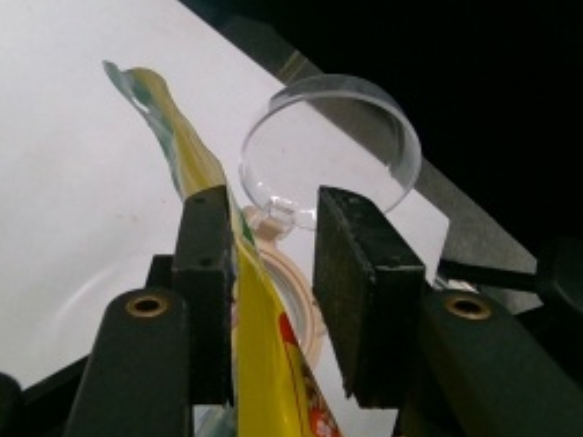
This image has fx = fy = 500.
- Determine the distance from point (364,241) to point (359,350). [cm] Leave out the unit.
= 1.8
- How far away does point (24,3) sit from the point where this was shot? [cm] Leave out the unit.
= 35.5
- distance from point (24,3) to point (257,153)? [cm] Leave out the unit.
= 26.4
